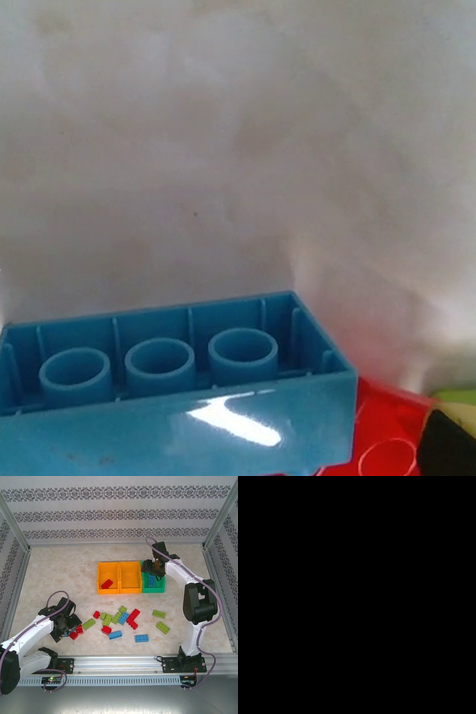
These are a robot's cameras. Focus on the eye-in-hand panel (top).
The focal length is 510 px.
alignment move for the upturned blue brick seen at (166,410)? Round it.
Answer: Left by 0 centimeters / up by 1 centimeter
